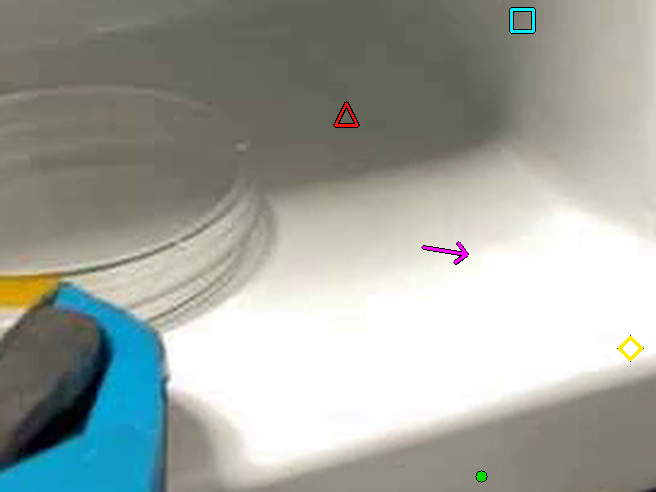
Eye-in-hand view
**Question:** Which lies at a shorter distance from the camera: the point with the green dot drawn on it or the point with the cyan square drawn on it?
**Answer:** point with the green dot drawn on it

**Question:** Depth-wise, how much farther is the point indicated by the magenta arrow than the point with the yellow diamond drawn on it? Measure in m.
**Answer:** 0.030

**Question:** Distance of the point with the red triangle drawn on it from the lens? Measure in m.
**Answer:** 0.294

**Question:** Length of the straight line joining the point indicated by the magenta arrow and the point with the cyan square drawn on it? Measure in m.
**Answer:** 0.066

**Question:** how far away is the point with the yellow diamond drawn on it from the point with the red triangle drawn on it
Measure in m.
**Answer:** 0.120

